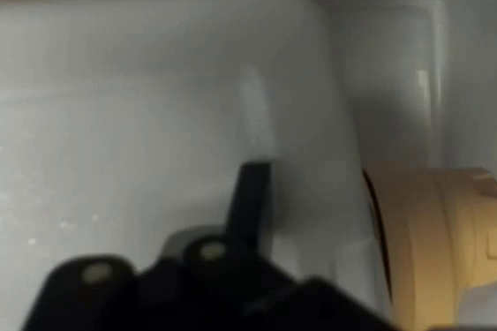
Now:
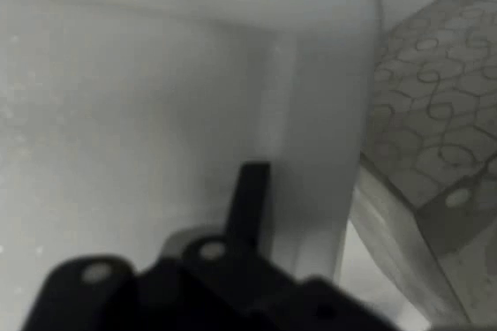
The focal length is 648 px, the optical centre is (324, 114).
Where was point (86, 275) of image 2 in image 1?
on the gripper
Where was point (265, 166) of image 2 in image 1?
on the gripper
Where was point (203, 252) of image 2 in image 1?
on the gripper
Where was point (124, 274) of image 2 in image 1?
on the gripper
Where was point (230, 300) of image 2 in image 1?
on the gripper
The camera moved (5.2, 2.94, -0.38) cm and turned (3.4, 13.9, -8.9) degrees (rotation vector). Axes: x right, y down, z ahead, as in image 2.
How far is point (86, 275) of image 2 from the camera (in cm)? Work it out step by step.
In image 1: it moves with the camera, so can't triangulate
Depth by eye ≈ 10.5 cm
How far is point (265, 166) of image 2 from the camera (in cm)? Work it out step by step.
In image 1: it moves with the camera, so can't triangulate
Depth by eye ≈ 15.1 cm
